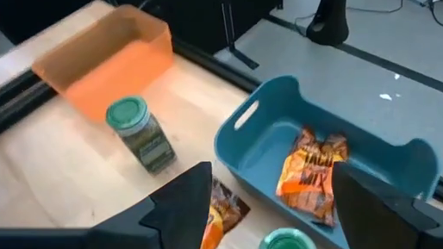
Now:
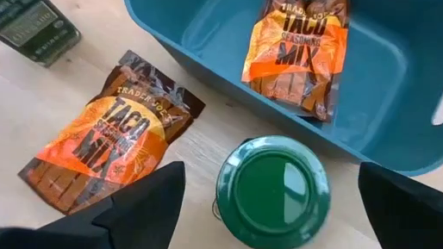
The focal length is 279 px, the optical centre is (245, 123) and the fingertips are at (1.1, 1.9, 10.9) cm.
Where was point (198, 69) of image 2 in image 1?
[248, 186]
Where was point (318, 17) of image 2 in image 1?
[327, 155]
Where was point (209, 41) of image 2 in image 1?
[254, 165]
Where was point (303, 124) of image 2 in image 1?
[315, 228]
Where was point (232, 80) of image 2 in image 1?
[270, 195]
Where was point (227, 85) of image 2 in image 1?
[265, 198]
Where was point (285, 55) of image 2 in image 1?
[305, 179]
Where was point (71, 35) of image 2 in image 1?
[172, 158]
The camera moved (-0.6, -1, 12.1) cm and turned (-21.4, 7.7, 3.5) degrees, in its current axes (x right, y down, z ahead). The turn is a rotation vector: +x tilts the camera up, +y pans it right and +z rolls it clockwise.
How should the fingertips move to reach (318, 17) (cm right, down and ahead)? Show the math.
Match in image 1: (327, 155)
Lens distortion: small
Without the rotation = (327, 155) rotated by (21.4, -7.7, -3.5) degrees = (288, 46)
Disparity in x = 288 − 318 = -30 px
Pixels from centre = 288 − 245 = 43 px
Depth = (focal length × move right − pixels from centre × move ahead) / disparity = (279 × (-0.6) − 43 × 12.1) / (-30) = (-167.4 − 520.3) / (-30) = -687.7 / (-30) = 22.9 cm
Right of the camera = (x − centre x) × depth / focal length = (318 − 245) × 22.9 / 279 = 6.0 cm
Down from the camera = (y − centre y) × depth / focal length = (17 − 123) × 22.9 / 279 = -8.7 cm
From the fingertips = (right, down, depth) − fingertips = (6.0, -8.7, 22.9) − (1.1, 1.9, 10.9) = (4.9, -10.6, 12.0) cm
If I closed now, would that point be between the fingertips? no
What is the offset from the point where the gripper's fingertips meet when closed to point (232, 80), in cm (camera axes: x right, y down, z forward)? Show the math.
Match in image 1: (270, 195)
Lens distortion: small
Without the rotation = (270, 195) rotated by (21.4, -7.7, -3.5) degrees = (233, 88)
Disparity in y = 88 − 80 = 8 px, too small to triangulate
Depth by eye ≈ 14.5 cm
Right of the camera = (x − centre x) × depth / focal length = (232 − 245) × 14.5 / 279 = -0.7 cm
Down from the camera = (y − centre y) × depth / focal length = (80 − 123) × 14.5 / 279 = -2.2 cm
From the fingertips = (right, down, depth) − fingertips = (-0.7, -2.2, 14.5) − (1.1, 1.9, 10.9) = (-1.8, -4.1, 3.6) cm
If I closed now, would that point be between the fingertips? no
